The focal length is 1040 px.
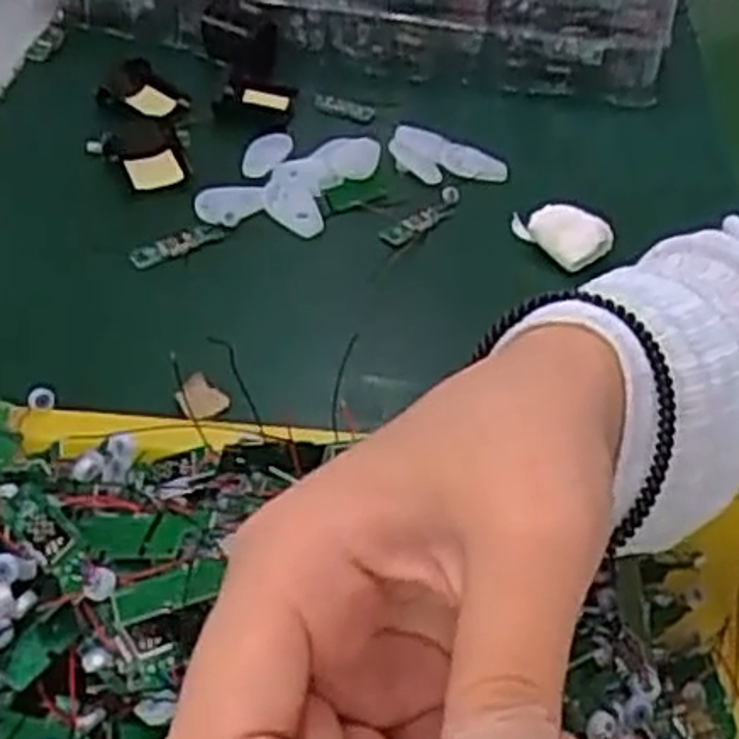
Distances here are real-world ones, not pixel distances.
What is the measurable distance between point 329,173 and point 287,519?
0.363 metres

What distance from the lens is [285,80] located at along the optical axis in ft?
1.913

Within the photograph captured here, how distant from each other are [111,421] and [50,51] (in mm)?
311

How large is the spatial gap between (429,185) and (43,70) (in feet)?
0.749

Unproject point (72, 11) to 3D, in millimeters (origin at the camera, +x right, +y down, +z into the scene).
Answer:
(-180, -216, 615)

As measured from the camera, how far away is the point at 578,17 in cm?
58.9

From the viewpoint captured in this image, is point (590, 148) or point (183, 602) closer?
point (183, 602)

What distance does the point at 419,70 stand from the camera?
60.4 cm

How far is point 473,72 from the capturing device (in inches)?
23.50

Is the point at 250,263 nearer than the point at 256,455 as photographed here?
No

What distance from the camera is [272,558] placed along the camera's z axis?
0.171 metres

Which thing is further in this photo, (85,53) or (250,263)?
(85,53)

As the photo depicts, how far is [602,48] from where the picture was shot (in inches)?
23.43

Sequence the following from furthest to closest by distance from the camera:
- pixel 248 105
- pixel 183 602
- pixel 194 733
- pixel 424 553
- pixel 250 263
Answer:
1. pixel 248 105
2. pixel 250 263
3. pixel 183 602
4. pixel 424 553
5. pixel 194 733

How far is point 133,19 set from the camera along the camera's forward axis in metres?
0.614

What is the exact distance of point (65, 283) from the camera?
17.82 inches

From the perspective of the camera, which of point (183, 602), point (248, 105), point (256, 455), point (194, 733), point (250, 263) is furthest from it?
point (248, 105)

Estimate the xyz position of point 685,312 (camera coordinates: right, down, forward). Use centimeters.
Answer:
(8.8, -1.6, 28.8)

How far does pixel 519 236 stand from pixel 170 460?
22.7 cm

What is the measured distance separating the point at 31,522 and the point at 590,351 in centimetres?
16.1

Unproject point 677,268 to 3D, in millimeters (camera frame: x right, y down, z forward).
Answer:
(100, -33, 334)

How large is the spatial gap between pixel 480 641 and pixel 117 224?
357mm

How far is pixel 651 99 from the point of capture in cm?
59.9
